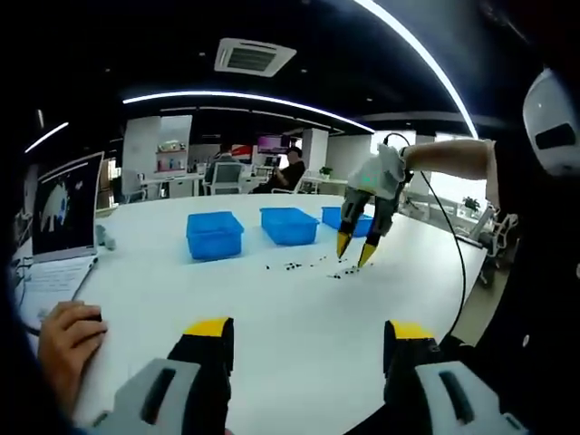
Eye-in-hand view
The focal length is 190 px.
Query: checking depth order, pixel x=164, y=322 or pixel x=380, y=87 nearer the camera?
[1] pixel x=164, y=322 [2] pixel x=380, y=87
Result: 1
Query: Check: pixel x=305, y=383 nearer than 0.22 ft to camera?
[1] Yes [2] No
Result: 2
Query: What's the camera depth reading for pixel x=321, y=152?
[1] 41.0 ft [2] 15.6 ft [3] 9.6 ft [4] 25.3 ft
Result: 2
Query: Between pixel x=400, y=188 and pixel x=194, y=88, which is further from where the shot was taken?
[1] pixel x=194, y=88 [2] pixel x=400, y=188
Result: 1
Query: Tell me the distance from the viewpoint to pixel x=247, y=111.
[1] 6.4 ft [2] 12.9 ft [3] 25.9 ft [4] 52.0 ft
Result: 2
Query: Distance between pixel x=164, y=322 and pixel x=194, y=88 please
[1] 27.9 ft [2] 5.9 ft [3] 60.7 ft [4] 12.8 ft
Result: 4
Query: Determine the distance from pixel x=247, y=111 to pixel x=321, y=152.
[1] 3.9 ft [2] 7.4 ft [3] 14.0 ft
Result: 2
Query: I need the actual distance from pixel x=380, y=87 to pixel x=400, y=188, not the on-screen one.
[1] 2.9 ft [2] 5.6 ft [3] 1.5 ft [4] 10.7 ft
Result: 4
